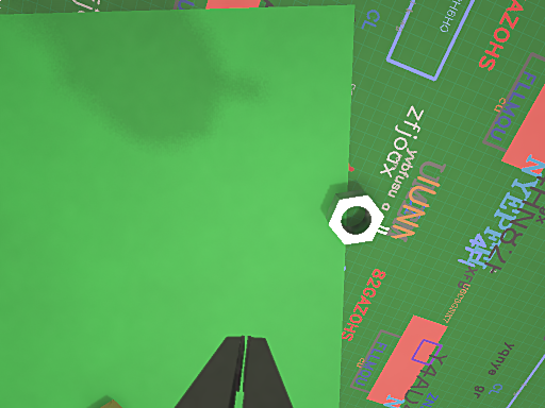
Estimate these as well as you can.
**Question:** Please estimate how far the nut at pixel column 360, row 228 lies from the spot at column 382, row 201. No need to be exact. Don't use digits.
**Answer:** twenty-six millimetres

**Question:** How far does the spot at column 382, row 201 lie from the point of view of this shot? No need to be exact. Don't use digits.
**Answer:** two hundred forty-three millimetres

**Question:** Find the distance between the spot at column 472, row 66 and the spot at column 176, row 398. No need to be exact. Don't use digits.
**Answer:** three hundred thirty-eight millimetres

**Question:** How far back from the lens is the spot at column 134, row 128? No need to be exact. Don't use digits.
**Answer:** two hundred thirty millimetres

